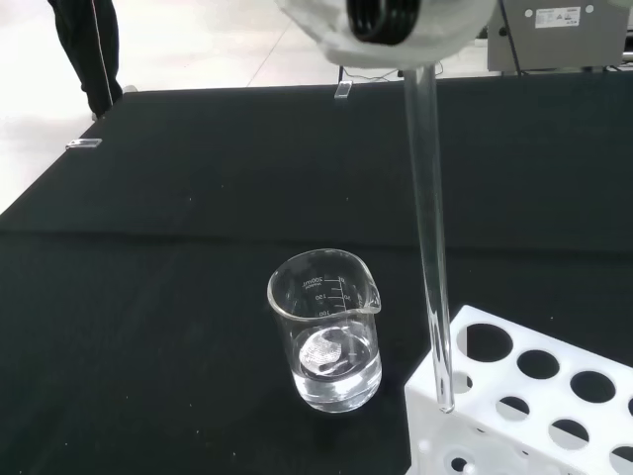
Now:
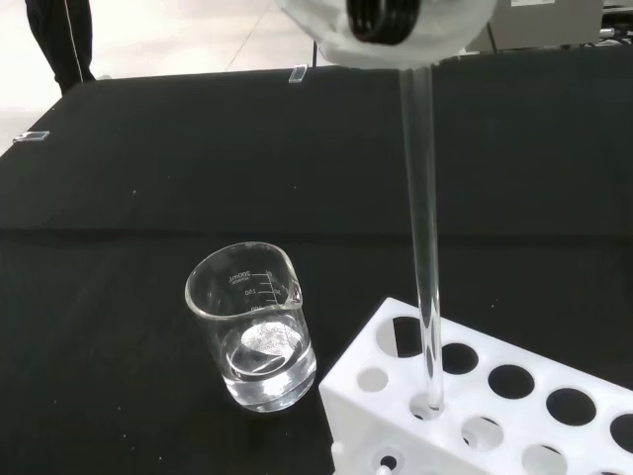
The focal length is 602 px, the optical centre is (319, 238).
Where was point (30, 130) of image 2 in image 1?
[82, 137]
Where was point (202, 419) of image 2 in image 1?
[271, 417]
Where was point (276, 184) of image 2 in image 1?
[328, 195]
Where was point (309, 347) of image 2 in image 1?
[378, 352]
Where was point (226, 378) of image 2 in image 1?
[298, 377]
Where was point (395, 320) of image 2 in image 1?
[471, 326]
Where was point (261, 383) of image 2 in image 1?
[332, 384]
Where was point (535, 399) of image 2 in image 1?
[618, 403]
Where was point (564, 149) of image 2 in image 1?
[612, 169]
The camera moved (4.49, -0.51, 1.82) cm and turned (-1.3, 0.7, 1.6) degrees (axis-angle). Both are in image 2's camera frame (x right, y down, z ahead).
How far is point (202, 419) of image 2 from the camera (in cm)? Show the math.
Same point in image 1: (271, 417)
Lens distortion: small
With the camera's turn undone = (271, 417) rotated by (1.3, -0.7, -1.6) degrees = (269, 404)
Disparity in x = 269 - 202 = 67 px
Pixels from centre = 269 - 319 = -50 px
Depth = (focal length * move right - pixels from centre * move ahead) / disparity = (602 * 4.49 - (-50) * 1.82) / 67 = (2702.98 - (-91)) / 67 = 2793.98 / 67 = 41.7 cm
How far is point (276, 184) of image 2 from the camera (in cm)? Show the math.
Same point in image 1: (328, 195)
Lens distortion: small
With the camera's turn undone = (328, 195) rotated by (1.3, -0.7, -1.6) degrees = (319, 181)
Disparity in x = 319 - 276 = 43 px
Pixels from centre = 319 - 319 = 0 px
Depth = (focal length * move right - pixels from centre * move ahead) / disparity = (602 * 4.49 - 0 * 1.82) / 43 = (2702.98 - 0) / 43 = 2702.98 / 43 = 62.9 cm
